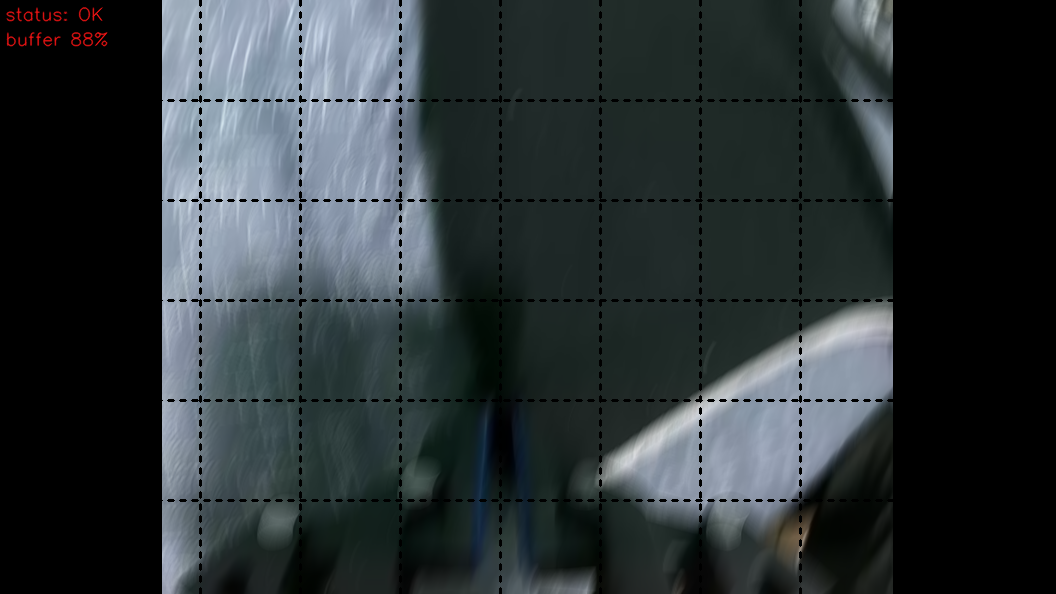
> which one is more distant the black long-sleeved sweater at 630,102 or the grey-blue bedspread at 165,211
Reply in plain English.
I'd go with the black long-sleeved sweater.
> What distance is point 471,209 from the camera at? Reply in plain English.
Point 471,209 sits about 15.1 cm away.
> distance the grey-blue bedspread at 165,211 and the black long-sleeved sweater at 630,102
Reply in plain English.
approx 19.0 cm
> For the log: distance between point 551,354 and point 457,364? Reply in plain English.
Somewhere around 3.1 cm.
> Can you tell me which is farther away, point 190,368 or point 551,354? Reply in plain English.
The more distant is point 551,354.
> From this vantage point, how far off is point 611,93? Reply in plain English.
It's 18.4 cm away.
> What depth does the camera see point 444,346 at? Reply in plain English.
14.3 cm.
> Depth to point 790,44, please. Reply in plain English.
Somewhere near 30.0 cm.
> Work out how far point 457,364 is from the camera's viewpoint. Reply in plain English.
14.4 cm from the camera.
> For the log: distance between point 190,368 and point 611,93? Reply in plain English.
It's about 19.2 cm.
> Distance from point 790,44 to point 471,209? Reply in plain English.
roughly 34.5 cm
